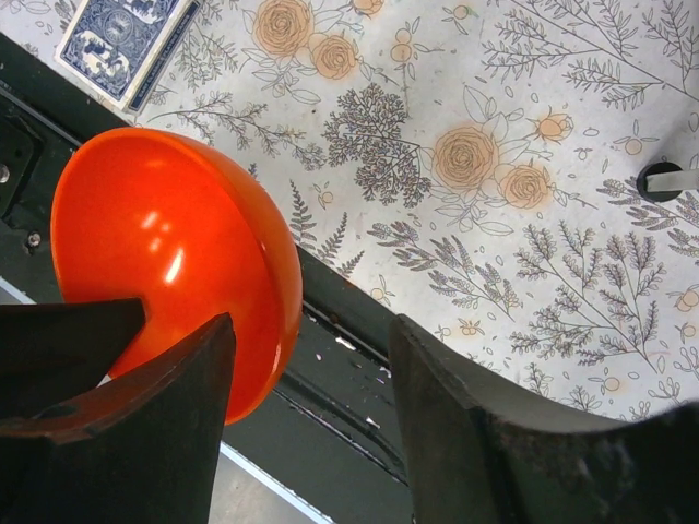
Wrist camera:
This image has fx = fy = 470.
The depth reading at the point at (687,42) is twenty-nine centimetres.
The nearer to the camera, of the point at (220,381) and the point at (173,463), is the point at (173,463).
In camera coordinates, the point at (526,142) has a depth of thirty centimetres.
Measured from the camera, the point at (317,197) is thirty-two centimetres away.
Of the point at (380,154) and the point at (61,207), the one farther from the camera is the point at (380,154).
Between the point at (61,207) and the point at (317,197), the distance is seventeen centimetres.
